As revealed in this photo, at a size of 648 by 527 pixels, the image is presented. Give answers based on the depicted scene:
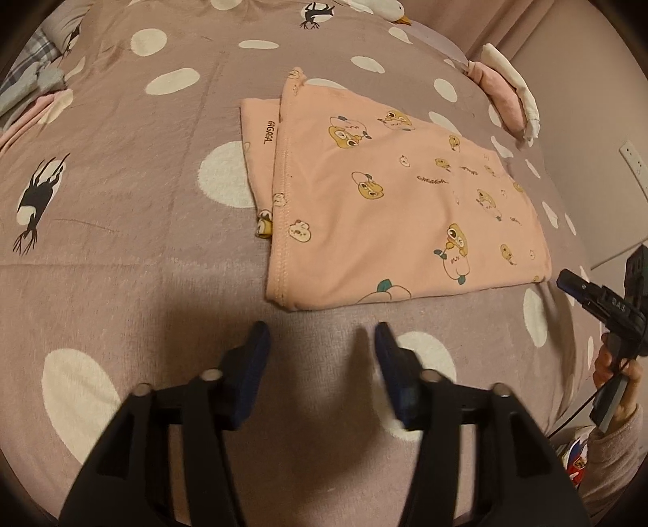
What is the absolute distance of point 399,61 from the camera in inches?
14.83

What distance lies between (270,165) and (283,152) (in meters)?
0.018

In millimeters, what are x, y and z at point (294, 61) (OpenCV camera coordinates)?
(-45, -302, 277)

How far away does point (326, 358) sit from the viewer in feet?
0.401

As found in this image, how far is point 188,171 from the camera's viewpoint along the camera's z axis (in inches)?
5.79

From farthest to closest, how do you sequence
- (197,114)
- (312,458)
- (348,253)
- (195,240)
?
(197,114) → (348,253) → (195,240) → (312,458)

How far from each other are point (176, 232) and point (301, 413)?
0.121 metres

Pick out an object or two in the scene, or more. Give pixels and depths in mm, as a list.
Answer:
- bed cover [134,226]: 119 mm

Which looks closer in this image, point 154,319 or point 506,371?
point 154,319

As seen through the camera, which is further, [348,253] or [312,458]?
[348,253]

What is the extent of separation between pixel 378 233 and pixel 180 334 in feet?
0.446

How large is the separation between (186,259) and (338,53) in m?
0.451

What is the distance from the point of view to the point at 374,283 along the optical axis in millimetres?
147

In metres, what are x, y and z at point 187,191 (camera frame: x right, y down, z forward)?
(-0.090, -0.048, 0.141)

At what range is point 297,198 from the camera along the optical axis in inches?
6.14

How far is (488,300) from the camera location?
0.592 feet

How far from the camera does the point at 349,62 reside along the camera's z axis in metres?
0.334

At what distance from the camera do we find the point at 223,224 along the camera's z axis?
0.139m
